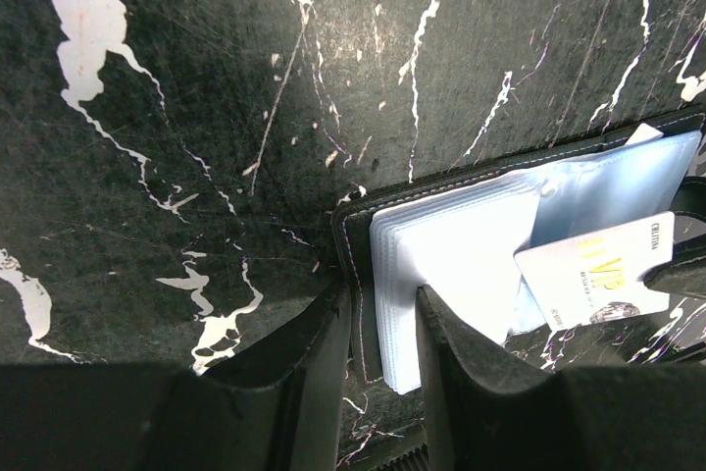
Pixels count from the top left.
The lateral shift required before the jaws line up with the open card holder seen at (352,235) is 0.3 inches left.
